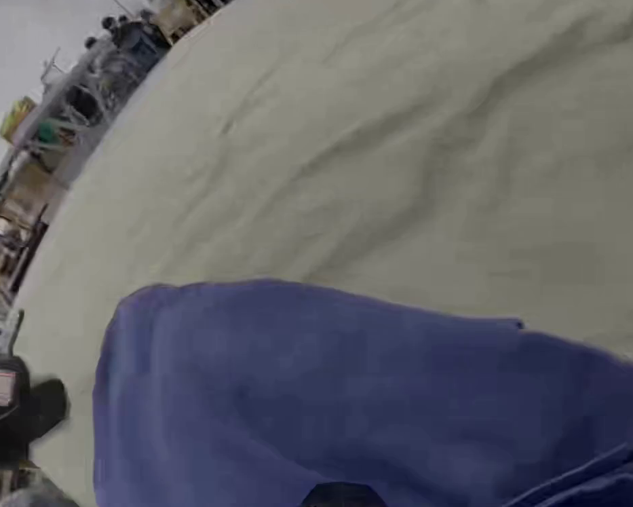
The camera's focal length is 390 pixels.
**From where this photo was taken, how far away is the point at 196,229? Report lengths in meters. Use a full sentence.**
The depth of the point at 196,229 is 0.319 metres.

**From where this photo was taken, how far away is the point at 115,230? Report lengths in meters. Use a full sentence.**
The depth of the point at 115,230 is 0.467 metres.

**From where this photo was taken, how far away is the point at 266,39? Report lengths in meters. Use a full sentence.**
The depth of the point at 266,39 is 0.555 metres.

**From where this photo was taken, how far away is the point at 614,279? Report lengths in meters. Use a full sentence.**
The depth of the point at 614,279 is 0.119 metres.

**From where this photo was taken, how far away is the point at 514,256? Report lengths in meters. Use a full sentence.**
The depth of the point at 514,256 is 0.149 metres.

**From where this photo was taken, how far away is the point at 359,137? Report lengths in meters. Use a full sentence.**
The depth of the point at 359,137 is 0.254 metres.

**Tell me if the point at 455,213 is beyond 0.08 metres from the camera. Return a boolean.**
true

